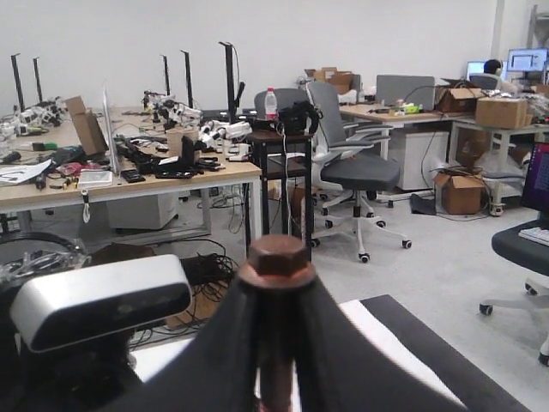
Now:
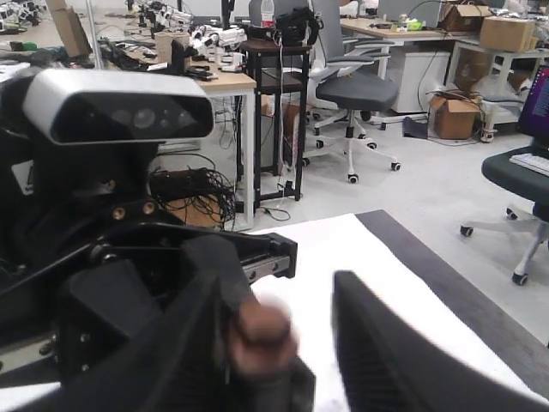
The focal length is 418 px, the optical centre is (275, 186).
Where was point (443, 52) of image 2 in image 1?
[441, 132]
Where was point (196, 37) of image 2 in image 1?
[204, 132]
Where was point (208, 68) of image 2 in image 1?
[216, 159]
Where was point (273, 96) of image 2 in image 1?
[279, 181]
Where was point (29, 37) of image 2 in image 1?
[50, 137]
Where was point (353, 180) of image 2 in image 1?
[365, 260]
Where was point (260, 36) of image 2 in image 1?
[264, 128]
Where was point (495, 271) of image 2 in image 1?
[520, 352]
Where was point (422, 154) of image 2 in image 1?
[432, 230]
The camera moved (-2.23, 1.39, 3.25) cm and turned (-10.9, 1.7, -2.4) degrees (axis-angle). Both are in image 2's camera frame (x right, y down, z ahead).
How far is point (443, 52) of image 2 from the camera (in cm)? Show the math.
Match in image 1: (441, 132)
Lens distortion: small
Corrected for the turn = (441, 132) rotated by (10.9, -1.7, 2.4) degrees = (437, 56)
Parallax in x = 437 − 443 = -6 px, too small to triangulate
Estimated depth ≈ 346.6 cm
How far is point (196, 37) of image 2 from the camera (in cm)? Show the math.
Match in image 1: (204, 132)
Lens distortion: small
Corrected for the turn = (204, 132) rotated by (10.9, -1.7, 2.4) degrees = (192, 44)
Parallax in y = 44 − 37 = 7 px, too small to triangulate
Estimated depth ≈ 197.9 cm
